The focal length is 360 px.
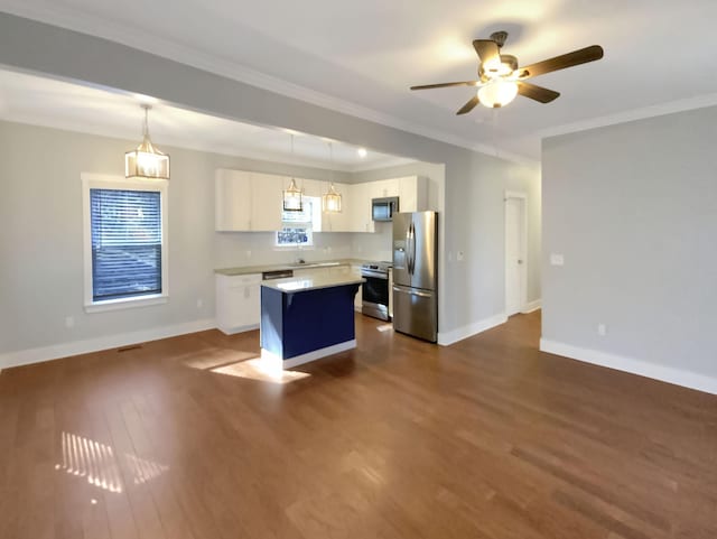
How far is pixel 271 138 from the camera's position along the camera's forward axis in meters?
5.09

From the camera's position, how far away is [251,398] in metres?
3.41

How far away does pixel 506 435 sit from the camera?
2811mm

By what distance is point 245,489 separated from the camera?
222 cm

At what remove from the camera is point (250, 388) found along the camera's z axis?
362cm

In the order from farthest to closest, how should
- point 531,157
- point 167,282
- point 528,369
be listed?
point 531,157, point 167,282, point 528,369

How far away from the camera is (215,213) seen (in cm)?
564

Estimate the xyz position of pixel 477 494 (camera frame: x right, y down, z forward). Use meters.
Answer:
(0.72, 1.35, 2.18)

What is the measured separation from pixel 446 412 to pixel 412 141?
3045 mm

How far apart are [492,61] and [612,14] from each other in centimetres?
78

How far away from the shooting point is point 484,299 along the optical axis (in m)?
5.79

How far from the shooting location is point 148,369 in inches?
161

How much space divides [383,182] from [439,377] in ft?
11.3

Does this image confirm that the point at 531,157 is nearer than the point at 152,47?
No

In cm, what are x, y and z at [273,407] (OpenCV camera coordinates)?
(-76, 123, 324)

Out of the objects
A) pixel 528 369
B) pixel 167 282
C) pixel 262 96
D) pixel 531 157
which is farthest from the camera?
pixel 531 157

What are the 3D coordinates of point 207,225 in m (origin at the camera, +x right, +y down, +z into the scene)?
(-2.32, -0.67, 5.59)

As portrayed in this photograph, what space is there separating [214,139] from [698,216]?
228 inches

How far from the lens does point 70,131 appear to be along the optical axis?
4.35 meters

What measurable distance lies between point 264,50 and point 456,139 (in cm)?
308

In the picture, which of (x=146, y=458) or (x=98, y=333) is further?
(x=98, y=333)

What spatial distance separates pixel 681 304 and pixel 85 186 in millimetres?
6857
